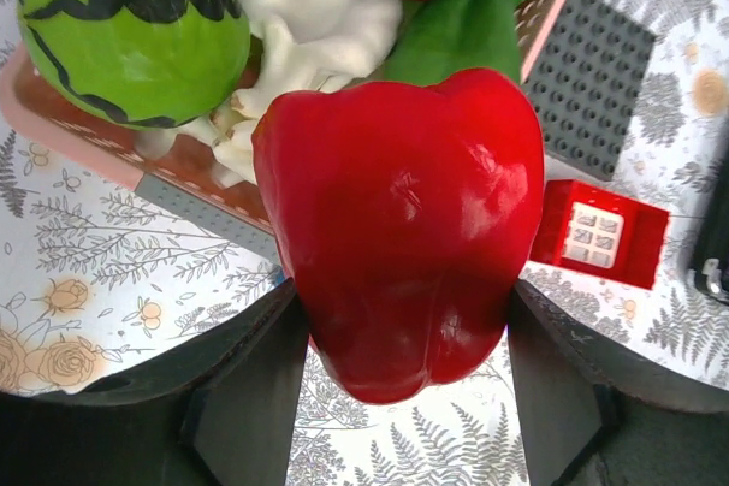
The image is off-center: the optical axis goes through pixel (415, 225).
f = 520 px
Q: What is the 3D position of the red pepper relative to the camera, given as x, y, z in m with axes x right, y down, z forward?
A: (-0.003, -0.013, 0.110)
